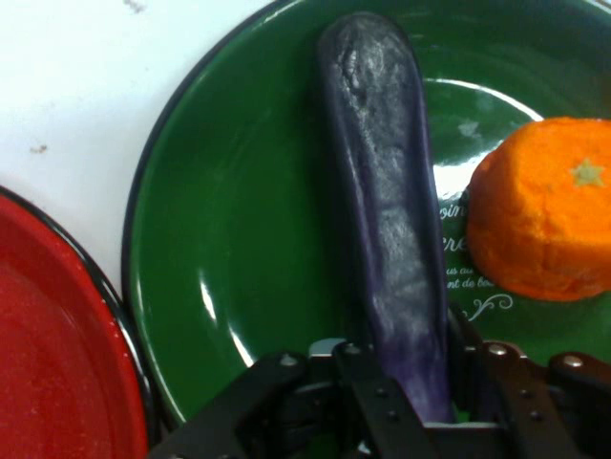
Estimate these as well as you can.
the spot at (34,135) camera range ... 0.258 m
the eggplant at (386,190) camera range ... 0.177 m
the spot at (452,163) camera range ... 0.234 m
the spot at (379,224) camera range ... 0.175 m
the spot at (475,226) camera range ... 0.210 m
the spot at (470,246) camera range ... 0.216 m
